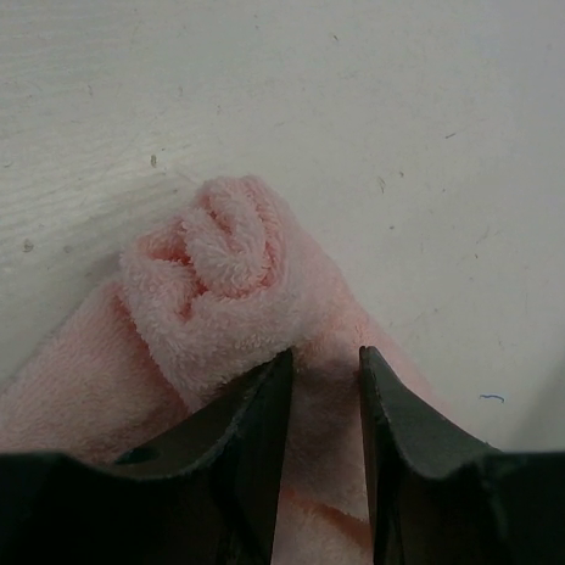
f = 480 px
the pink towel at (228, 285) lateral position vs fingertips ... Left by 0.023 metres
